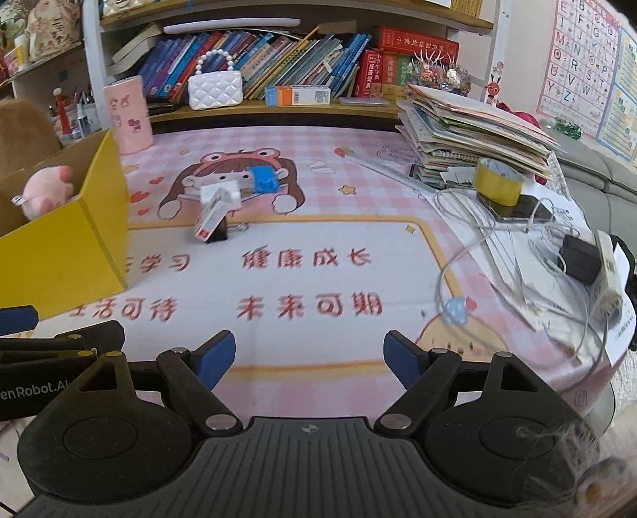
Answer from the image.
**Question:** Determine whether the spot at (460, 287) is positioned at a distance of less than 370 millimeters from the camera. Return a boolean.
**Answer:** true

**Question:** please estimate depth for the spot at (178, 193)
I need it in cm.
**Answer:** Estimated at 40.4 centimeters.

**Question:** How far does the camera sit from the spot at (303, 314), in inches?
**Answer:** It's roughly 10.5 inches from the lens.

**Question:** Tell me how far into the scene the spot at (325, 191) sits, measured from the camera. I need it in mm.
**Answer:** 414 millimeters, roughly.

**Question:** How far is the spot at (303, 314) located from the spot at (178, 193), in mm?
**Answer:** About 278 millimeters, straight-line.

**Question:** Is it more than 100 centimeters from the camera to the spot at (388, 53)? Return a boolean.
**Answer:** false

